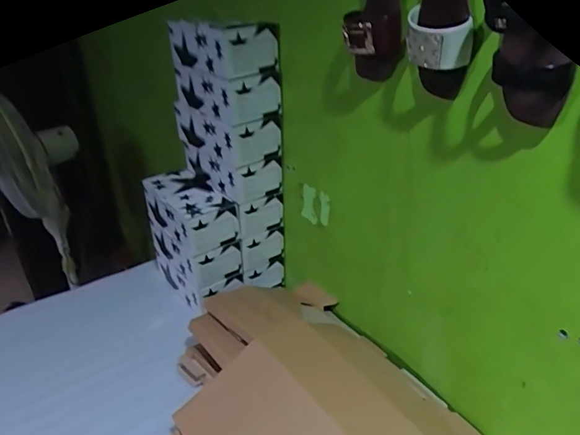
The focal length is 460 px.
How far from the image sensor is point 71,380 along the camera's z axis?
93.9cm

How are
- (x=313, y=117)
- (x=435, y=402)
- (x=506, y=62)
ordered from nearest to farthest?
(x=506, y=62)
(x=435, y=402)
(x=313, y=117)

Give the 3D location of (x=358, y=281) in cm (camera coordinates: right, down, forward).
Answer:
(14.7, 13.7, 99.6)

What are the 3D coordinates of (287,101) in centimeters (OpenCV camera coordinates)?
(-0.5, -24.8, 98.9)

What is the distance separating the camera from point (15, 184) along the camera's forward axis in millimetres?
1781

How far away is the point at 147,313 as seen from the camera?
1139mm

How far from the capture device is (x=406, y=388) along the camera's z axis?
2.737 ft

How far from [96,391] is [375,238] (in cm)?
63.9

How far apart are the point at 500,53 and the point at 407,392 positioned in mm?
574

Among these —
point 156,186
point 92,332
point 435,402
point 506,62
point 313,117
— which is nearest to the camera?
point 506,62

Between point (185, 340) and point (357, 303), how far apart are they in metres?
0.409

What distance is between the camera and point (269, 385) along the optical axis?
31.62 inches

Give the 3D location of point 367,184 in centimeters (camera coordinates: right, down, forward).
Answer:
(14.9, -6.4, 88.8)

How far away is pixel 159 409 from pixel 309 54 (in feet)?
2.418

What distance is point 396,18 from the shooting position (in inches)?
26.95

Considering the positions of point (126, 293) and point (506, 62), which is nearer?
point (506, 62)

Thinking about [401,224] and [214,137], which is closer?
[401,224]

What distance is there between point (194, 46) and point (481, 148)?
24.24 inches

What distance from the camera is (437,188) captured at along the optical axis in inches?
29.05

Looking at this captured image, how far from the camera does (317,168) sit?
1.008 metres

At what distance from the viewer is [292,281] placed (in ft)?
3.965

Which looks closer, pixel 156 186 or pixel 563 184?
pixel 563 184

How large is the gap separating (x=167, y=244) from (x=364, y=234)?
1.667 feet
